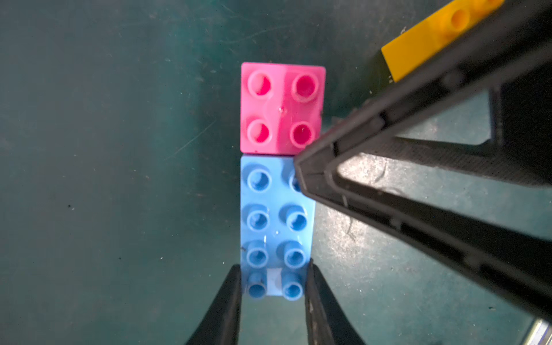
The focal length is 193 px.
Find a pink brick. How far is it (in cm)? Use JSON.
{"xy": [282, 107], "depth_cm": 8.0}
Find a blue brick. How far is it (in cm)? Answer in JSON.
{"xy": [276, 220], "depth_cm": 8.6}
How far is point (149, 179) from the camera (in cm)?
13.3
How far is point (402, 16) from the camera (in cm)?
11.5
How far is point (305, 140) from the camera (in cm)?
8.2
